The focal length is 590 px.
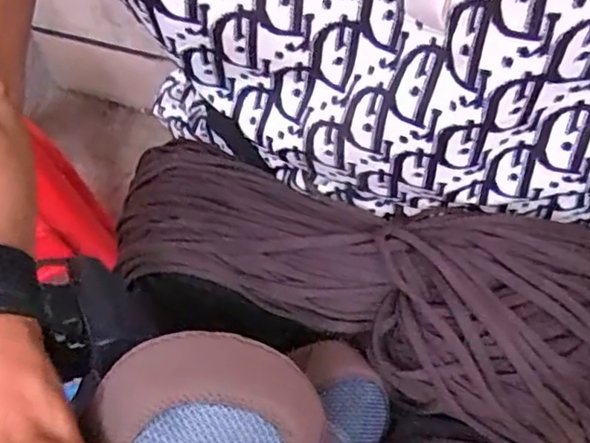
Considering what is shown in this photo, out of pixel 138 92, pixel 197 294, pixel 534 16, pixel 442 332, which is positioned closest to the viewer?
pixel 534 16

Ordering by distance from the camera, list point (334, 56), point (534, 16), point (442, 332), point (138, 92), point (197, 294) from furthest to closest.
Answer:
point (138, 92) > point (197, 294) > point (442, 332) > point (334, 56) > point (534, 16)

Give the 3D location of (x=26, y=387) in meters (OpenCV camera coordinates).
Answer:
(-0.094, 0.058, 0.199)

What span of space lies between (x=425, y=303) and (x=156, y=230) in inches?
7.08

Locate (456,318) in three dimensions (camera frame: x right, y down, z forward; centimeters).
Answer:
(8.3, 5.0, 29.7)

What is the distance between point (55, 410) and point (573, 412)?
0.256 metres

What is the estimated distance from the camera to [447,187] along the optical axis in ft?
0.898

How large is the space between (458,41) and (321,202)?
0.470 ft

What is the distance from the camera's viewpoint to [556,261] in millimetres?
318

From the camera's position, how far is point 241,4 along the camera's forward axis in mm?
250

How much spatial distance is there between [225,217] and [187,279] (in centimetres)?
5.2

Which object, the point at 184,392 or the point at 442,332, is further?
the point at 442,332

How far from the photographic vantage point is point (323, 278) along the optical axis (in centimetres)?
33.6

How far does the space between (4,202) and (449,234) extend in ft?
0.729

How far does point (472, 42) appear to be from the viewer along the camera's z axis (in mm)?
218

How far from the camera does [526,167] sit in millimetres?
257

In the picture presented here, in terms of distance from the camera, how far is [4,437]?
0.184 meters

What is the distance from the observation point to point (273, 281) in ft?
1.150

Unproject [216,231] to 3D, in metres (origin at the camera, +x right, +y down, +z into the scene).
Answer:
(-0.048, 0.007, 0.358)

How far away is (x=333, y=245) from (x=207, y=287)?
10.3 cm

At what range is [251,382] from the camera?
211 millimetres

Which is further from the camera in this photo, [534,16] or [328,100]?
[328,100]

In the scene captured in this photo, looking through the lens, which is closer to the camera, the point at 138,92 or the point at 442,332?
the point at 442,332
